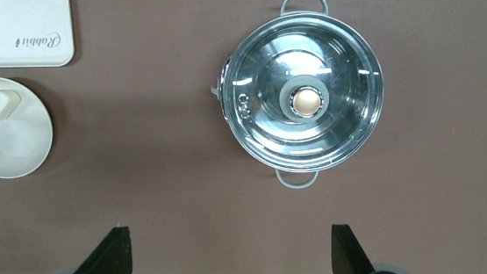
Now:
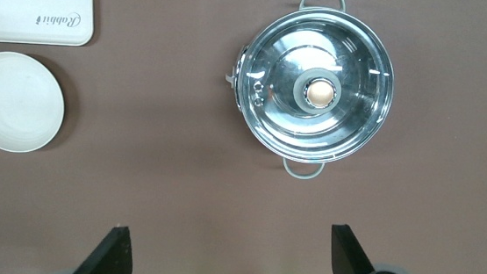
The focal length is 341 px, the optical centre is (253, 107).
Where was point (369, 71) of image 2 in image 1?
[359, 72]
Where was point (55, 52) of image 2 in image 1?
[38, 74]
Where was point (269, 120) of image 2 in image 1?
[260, 129]
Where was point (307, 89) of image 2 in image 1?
[293, 98]
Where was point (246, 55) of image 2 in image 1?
[229, 66]
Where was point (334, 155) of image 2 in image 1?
[328, 162]
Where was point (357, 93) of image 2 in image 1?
[348, 96]
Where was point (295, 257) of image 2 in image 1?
[297, 265]
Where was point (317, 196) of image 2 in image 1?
[315, 201]
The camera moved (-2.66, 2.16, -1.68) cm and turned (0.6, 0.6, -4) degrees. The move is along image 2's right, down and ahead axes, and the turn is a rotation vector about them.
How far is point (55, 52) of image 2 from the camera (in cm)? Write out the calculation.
Same point in image 1: (38, 74)
Lens distortion: small
Without the rotation = (38, 74) rotated by (-0.6, -0.6, 4) degrees = (36, 62)
Parallax in x = 36 − 55 = -19 px
Pixels from centre = 36 − 253 = -217 px
Depth = (focal length × move right − pixels from centre × move ahead) / parallax = (341 × (-2.66) − (-217) × (-1.68)) / (-19) = (-907.06 − 364.56) / (-19) = -1271.62 / (-19) = 66.9 cm
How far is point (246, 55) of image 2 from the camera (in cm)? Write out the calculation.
Same point in image 1: (229, 66)
Lens distortion: small
Without the rotation = (229, 66) rotated by (-0.6, -0.6, 4) degrees = (228, 68)
Parallax in x = 228 − 246 = -18 px
Pixels from centre = 228 − 253 = -25 px
Depth = (focal length × move right − pixels from centre × move ahead) / parallax = (341 × (-2.66) − (-25) × (-1.68)) / (-18) = (-907.06 − 42) / (-18) = -949.06 / (-18) = 52.7 cm
